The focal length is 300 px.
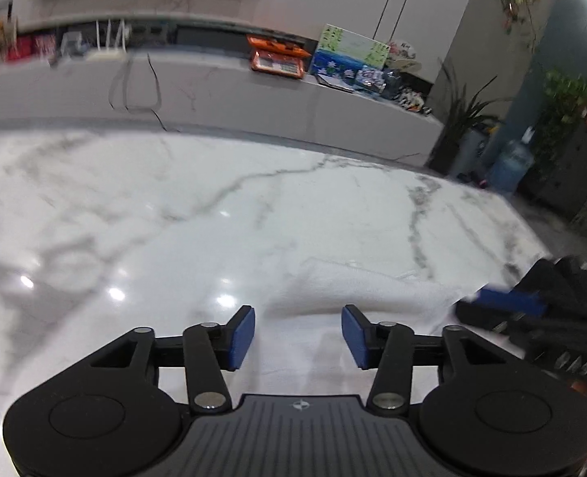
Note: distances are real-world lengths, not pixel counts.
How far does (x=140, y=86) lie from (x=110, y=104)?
16.7 centimetres

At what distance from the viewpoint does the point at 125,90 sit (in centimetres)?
107.5

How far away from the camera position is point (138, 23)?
105.2 centimetres

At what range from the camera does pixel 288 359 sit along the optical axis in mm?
182

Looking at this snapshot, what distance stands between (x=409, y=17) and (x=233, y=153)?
1.556 m

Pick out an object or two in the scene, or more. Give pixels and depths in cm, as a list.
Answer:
- marble worktop [131,221]: 23.7 cm
- white cloth [359,295]: 17.6 cm

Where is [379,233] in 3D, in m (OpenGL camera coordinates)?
(0.094, 0.005, -0.322)

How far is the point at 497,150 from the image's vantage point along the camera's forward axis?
1881 mm

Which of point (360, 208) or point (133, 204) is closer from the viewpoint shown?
point (133, 204)

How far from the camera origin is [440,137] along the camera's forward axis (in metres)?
1.610

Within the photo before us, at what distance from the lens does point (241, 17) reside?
116.8 cm

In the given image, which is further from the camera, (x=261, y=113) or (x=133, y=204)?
(x=261, y=113)

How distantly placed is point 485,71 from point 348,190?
6.260ft

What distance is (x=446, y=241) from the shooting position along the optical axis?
13.85 inches

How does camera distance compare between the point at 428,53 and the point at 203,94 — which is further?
the point at 428,53

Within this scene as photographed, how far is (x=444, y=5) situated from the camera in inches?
46.03

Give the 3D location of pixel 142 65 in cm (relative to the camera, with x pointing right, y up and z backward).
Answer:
(-65.1, 73.6, -102.4)

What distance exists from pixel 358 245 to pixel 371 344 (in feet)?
0.688
